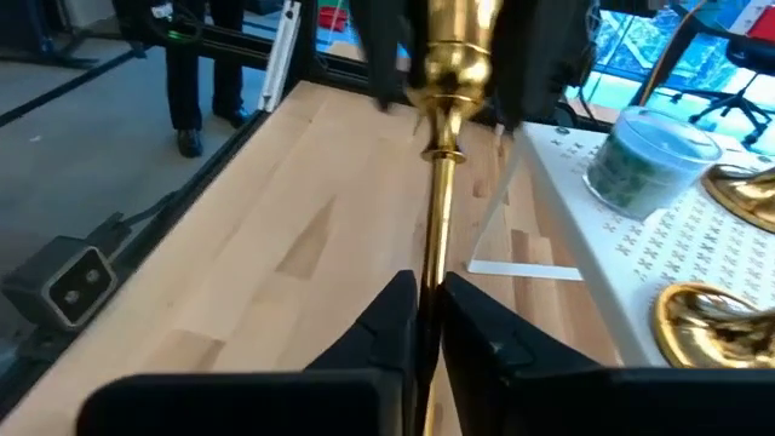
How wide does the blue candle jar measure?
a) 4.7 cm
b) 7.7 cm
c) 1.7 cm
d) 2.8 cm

a)

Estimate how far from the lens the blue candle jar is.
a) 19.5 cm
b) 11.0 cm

a)

